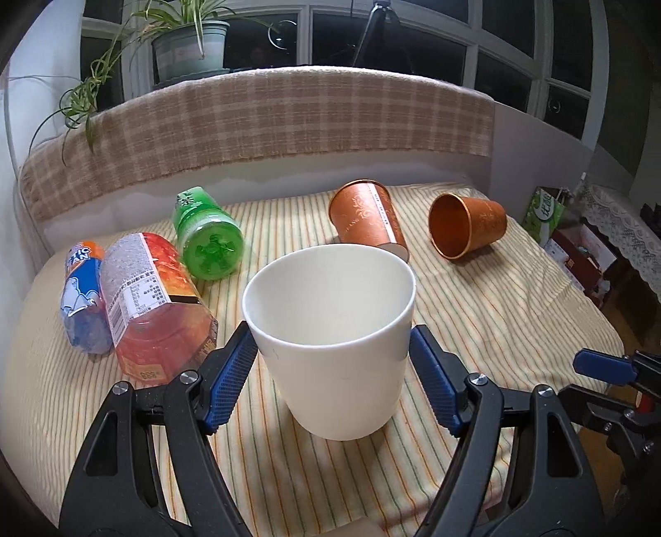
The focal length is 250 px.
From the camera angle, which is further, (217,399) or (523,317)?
(523,317)

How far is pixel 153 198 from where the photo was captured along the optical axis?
31.6cm

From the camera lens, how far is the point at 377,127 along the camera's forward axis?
0.344 metres

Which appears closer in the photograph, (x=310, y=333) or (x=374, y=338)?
(x=374, y=338)

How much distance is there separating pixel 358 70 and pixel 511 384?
0.406 m

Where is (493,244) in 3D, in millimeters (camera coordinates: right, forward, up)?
(214, 288, 23)

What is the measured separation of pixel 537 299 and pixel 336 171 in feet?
1.093

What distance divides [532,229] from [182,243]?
822 millimetres

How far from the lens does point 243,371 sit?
0.094 meters

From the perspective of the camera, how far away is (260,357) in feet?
0.576

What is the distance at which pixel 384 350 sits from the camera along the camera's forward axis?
3.47 inches

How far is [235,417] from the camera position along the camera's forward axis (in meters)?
0.138

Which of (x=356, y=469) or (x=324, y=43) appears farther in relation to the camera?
(x=324, y=43)

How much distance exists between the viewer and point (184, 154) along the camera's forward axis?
291 mm

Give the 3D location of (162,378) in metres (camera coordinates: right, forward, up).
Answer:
(-0.123, 0.140, -0.085)

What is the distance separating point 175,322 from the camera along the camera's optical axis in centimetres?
12.7

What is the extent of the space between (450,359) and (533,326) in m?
0.190
